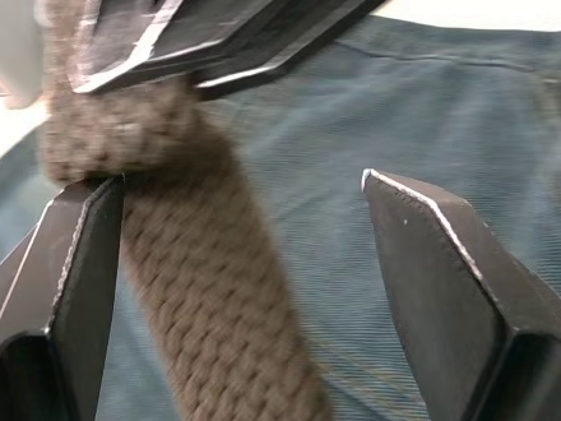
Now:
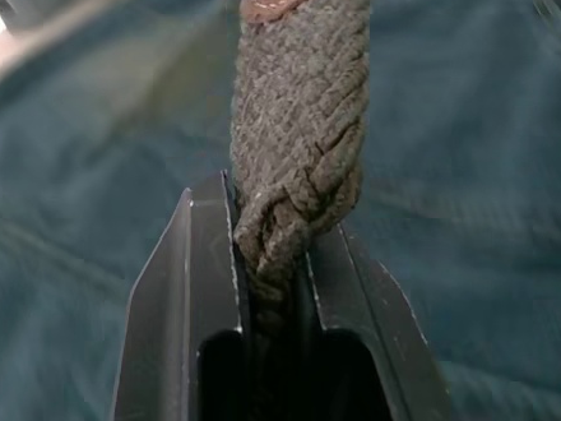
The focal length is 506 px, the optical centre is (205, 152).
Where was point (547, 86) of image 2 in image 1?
[543, 225]
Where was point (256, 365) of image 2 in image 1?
on the gripper
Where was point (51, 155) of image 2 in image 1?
hidden
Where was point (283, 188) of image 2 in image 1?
moved
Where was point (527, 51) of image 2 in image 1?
[519, 168]
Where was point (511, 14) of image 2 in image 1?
[502, 110]
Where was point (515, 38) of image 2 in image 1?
[506, 147]
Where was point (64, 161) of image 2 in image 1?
hidden
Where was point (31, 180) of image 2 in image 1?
out of view
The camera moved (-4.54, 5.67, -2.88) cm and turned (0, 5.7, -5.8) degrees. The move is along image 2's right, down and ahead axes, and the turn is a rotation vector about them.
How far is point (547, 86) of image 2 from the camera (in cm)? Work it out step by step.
In image 1: (543, 225)
Lens distortion: too large to triangulate
Depth ≈ 18.9 cm
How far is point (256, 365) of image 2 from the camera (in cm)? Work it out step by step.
In image 1: it moves with the camera, so can't triangulate
Depth ≈ 6.5 cm
